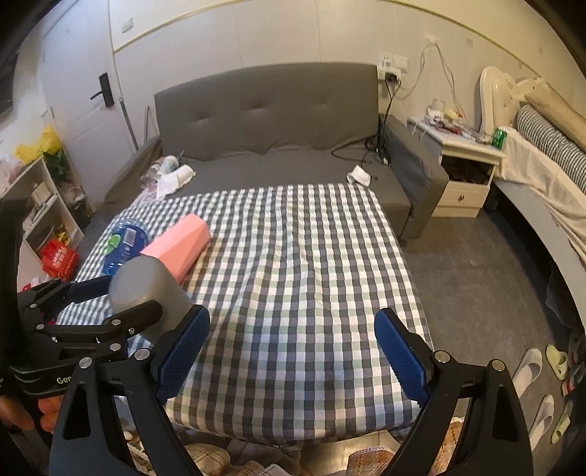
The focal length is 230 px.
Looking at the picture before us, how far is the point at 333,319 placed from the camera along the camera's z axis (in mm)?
232

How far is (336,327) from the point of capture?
0.225 meters

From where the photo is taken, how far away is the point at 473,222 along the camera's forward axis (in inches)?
40.73

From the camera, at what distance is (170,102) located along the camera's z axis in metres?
0.878

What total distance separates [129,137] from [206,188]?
0.891 m

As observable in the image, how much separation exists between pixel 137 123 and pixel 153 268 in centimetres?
141.2

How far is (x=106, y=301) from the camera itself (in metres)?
0.255

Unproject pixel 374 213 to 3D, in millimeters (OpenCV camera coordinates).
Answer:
(132, -53, 351)

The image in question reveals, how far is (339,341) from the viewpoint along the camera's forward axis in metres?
0.214

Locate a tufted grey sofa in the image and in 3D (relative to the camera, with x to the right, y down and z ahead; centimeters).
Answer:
(264, 121), at (-14.0, -59.4, 95.7)

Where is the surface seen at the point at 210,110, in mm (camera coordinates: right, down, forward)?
(-411, -673, 920)

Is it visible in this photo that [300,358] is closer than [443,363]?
No

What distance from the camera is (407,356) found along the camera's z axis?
0.072m

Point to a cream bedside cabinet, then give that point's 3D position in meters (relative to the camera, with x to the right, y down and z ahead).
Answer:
(465, 176), at (1.015, -0.411, 1.004)

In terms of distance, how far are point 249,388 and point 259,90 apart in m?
1.111

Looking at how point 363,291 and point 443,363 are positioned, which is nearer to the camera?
point 443,363

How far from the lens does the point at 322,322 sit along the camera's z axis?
0.757 feet

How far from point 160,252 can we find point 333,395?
24.6cm

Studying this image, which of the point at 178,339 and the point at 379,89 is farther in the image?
the point at 379,89
